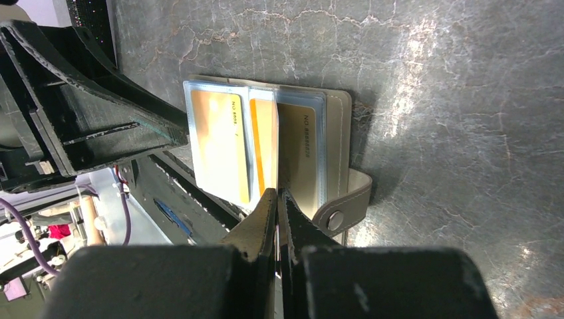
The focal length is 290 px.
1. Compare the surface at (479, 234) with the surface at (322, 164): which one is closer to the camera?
surface at (479, 234)
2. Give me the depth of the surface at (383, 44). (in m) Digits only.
0.126
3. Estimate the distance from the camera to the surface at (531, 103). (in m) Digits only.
0.096
